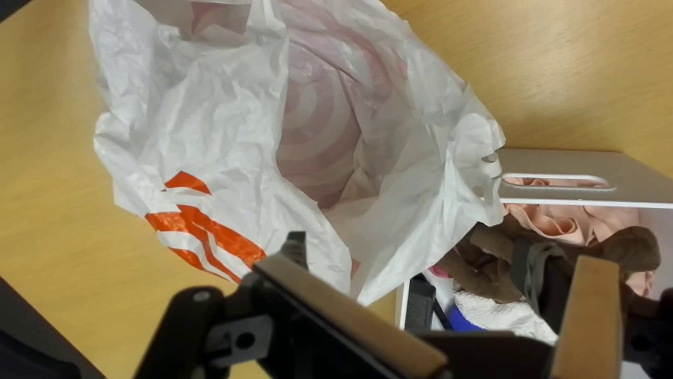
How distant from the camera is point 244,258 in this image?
0.337 m

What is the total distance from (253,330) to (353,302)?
0.034 meters

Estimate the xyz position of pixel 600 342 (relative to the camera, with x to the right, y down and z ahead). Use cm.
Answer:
(5.6, 3.3, 8.3)

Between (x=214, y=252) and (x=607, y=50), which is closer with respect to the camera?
(x=214, y=252)

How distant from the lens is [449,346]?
9.0 centimetres

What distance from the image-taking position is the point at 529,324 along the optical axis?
1.634 feet

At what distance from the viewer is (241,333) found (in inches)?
4.31

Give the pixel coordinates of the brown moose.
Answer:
(631, 247)

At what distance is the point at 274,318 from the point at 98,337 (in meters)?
0.824

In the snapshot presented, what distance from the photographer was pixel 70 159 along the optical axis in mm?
564

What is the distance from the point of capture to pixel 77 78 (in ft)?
1.655

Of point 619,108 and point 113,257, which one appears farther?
point 113,257

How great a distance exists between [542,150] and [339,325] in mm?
480

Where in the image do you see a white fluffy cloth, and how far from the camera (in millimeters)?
(494, 310), 504 millimeters

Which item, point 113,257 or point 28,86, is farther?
point 113,257

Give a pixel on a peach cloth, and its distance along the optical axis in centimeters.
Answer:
[557, 226], 40.8 centimeters

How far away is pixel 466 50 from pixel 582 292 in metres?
0.399

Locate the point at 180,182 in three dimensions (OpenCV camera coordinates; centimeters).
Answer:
(-12.6, -0.7, 30.7)

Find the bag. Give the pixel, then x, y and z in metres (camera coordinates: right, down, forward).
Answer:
(210,116), at (-0.094, -0.055, 0.285)

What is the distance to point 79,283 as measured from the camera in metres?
0.686

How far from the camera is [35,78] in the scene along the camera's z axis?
0.510 metres
